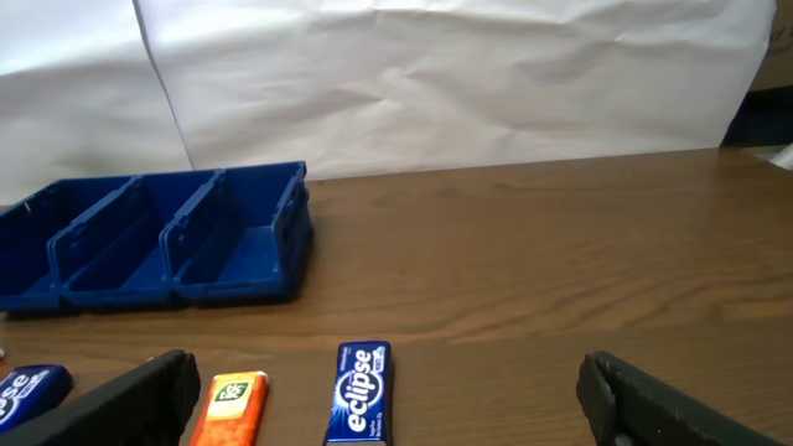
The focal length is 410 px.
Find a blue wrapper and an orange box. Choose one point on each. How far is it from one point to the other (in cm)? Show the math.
Blue wrapper: pixel (359, 425), depth ≈ 24.3 cm
Orange box: pixel (227, 428), depth ≈ 25.4 cm
Difference in the image plane ≈ 8.5 cm
Depth difference = 25.4 - 24.3 = 1.1 cm
Straight-line distance = √(difference in the image plane² + depth difference²) = √(8.5² + 1.1²) = 8.6 cm
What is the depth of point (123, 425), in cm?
7.1
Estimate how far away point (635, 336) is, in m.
0.315
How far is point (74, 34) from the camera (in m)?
0.503
